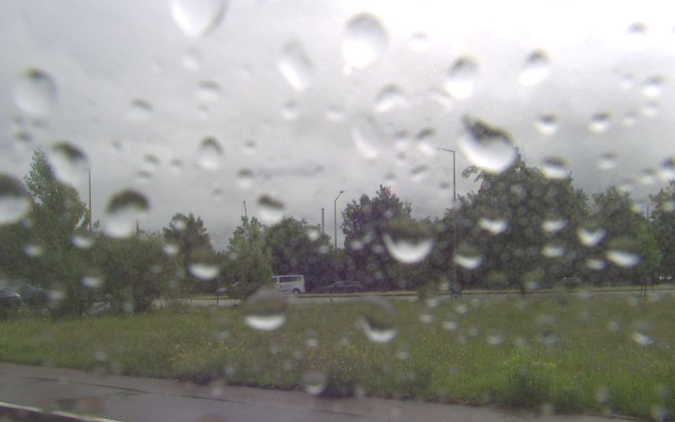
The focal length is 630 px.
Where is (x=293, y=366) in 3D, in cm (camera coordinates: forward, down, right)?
(925, 222, -65)

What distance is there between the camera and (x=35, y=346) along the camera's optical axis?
11.9m

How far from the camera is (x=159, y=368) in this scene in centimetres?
937

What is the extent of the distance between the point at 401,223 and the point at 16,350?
5758 cm

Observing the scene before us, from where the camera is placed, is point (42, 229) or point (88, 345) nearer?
point (88, 345)

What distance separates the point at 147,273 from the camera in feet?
80.6

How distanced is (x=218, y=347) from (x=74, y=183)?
1597 cm

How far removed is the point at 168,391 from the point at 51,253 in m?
14.7

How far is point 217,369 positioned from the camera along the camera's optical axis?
8.68 metres

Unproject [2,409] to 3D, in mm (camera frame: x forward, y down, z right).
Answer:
(7342, 2296, -4057)

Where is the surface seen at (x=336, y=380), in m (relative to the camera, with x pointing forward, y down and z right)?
(7.60, 2.00, -0.02)

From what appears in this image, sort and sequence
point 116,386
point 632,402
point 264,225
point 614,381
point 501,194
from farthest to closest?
point 264,225 > point 501,194 > point 116,386 > point 614,381 > point 632,402

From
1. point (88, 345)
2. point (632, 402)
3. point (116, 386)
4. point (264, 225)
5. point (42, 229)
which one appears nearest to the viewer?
point (632, 402)

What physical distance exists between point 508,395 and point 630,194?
250 feet

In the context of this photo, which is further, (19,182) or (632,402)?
(19,182)

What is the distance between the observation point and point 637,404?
6.39m

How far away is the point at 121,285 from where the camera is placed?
2292 centimetres

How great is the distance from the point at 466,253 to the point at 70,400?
65335 millimetres

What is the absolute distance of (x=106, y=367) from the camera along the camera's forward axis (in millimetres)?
9847

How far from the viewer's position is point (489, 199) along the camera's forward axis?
44372 millimetres

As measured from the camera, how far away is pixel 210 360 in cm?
898

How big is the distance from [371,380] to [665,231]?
83.5 meters

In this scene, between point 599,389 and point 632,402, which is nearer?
point 632,402
